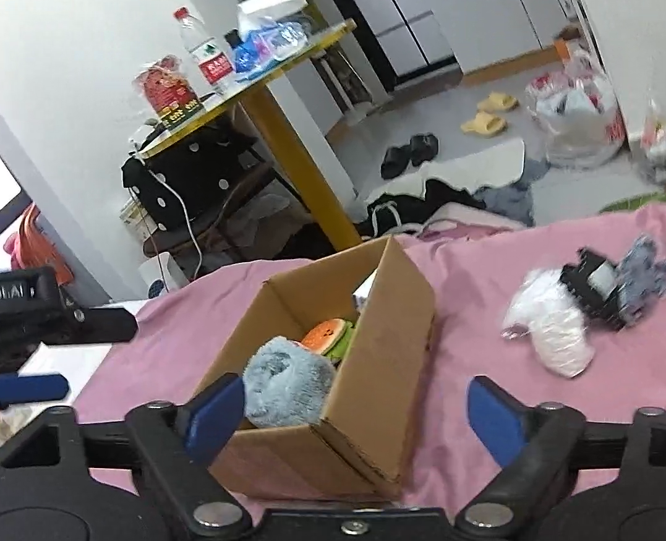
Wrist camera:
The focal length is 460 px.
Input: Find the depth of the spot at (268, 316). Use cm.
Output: roughly 44.6 cm
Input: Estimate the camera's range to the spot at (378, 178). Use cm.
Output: roughly 197.9 cm
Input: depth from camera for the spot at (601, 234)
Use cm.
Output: roughly 36.6 cm
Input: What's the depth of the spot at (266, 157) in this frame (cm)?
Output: roughly 160.4 cm
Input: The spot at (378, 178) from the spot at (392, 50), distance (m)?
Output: roughly 1.452 m
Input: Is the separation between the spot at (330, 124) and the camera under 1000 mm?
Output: no
